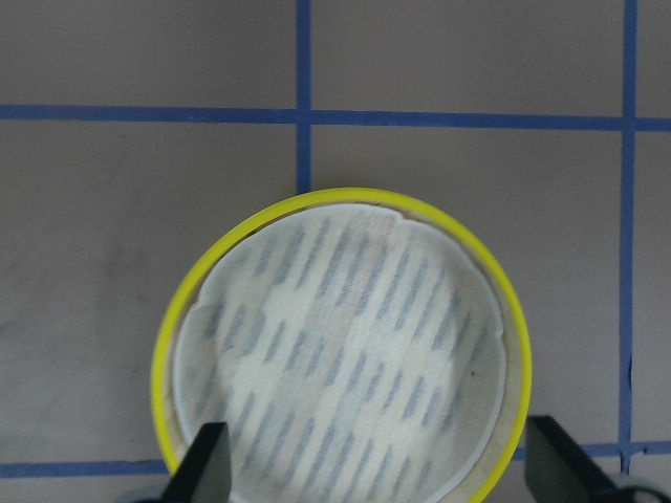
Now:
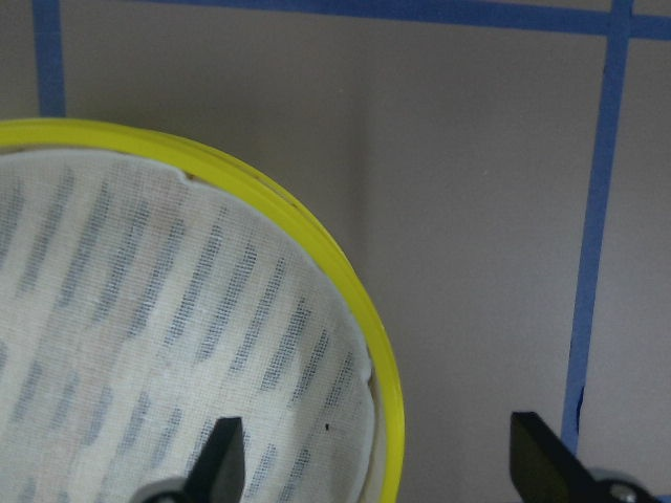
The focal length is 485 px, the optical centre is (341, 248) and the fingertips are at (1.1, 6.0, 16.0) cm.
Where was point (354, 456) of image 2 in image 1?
[492, 392]
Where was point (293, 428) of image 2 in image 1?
[451, 374]
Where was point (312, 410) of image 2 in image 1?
[463, 362]
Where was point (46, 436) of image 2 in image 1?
[306, 379]
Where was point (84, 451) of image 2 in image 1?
[327, 389]
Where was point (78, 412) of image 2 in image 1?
[326, 363]
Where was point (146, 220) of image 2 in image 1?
[369, 244]
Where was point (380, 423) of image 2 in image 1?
[511, 364]
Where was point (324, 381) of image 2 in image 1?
[470, 343]
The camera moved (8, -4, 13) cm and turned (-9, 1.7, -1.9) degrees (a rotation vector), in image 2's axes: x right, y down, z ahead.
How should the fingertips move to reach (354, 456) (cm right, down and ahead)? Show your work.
Same point in image 1: (492, 392)
Lens distortion: small
Corrected for the turn = (492, 392) rotated by (9, -1.7, 1.9) degrees = (468, 316)
Disparity in y = 316 - 456 = -140 px
Pixels from centre = 316 - 248 = 68 px
Depth = (focal length × move down - pixels from centre × move ahead) / disparity = (485 × (-4) - 68 × 13) / (-140) = (-1940 - 884) / (-140) = -2824 / (-140) = 20.2 cm
Right of the camera = (x - centre x) × depth / focal length = (354 - 341) × 20.2 / 485 = 0.5 cm
Down from the camera = (y - centre y) × depth / focal length = (456 - 248) × 20.2 / 485 = 8.7 cm
From the fingertips = (right, down, depth) - fingertips = (0.5, 8.7, 20.2) - (1.1, 6.0, 16.0) = (-0.6, 2.7, 4.2) cm
If I closed now, would that point be between the fingertips? no
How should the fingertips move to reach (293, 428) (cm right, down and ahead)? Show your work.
Same point in image 1: (451, 374)
Lens distortion: small
Corrected for the turn = (451, 374) rotated by (9, -1.7, 1.9) degrees = (430, 298)
Disparity in x = 430 - 293 = 137 px
Pixels from centre = 430 - 341 = 89 px
Depth = (focal length × move right - pixels from centre × move ahead) / disparity = (485 × 8 - 89 × 13) / 137 = (3880 - 1157) / 137 = 2723 / 137 = 19.9 cm
Right of the camera = (x - centre x) × depth / focal length = (293 - 341) × 19.9 / 485 = -2.0 cm
Down from the camera = (y - centre y) × depth / focal length = (428 - 248) × 19.9 / 485 = 7.4 cm
From the fingertips = (right, down, depth) - fingertips = (-2.0, 7.4, 19.9) - (1.1, 6.0, 16.0) = (-3.1, 1.4, 3.9) cm
If I closed now, would that point be between the fingertips? no
